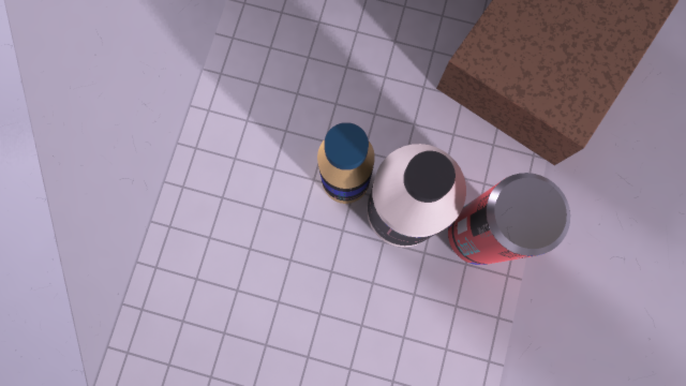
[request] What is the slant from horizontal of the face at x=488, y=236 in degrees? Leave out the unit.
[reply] 89
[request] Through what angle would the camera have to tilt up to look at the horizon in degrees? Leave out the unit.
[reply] 80
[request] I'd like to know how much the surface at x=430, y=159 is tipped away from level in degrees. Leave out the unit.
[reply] 0
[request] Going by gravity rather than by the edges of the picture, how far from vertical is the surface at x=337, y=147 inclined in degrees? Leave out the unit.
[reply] 90
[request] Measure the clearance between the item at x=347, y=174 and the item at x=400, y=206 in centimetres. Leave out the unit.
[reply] 0.4
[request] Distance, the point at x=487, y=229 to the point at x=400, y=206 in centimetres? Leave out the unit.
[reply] 5.7
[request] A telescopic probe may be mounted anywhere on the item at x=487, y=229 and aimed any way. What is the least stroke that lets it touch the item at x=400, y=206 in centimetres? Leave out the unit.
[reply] 0.9
